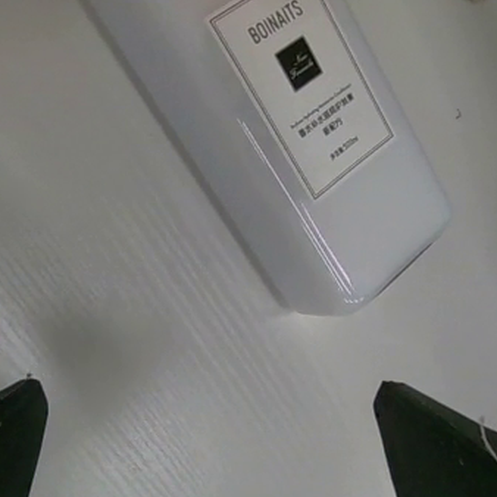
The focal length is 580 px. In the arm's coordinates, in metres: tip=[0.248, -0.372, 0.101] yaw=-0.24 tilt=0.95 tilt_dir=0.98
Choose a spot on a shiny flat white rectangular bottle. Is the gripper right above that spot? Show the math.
Shiny flat white rectangular bottle: pixel (263, 131)
Spot straight below the gripper: (120, 373)
Gap right in the picture ≈ 0.040 m
Gap up in the picture ≈ 0.090 m
Picture right, in the arm's axes = (cos(yaw), sin(yaw)) = (cos(-0.24), sin(-0.24)) = (0.971, -0.238)
Picture up, in the arm's axes = (-sin(yaw), cos(yaw)) = (0.238, 0.971)
Move = gap right * picture right + gap up * picture up = 0.040 * (0.971, -0.238) + 0.090 * (0.238, 0.971) = (0.060, 0.078) m
Goal = tip + move = (0.248, -0.372) + (0.060, 0.078) = (0.308, -0.294) m
Distance to move = sqrt(0.060^2 + 0.078^2) = 0.098 m
Lined up (within 0.02 m)? 0.098 >= 0.02, so no
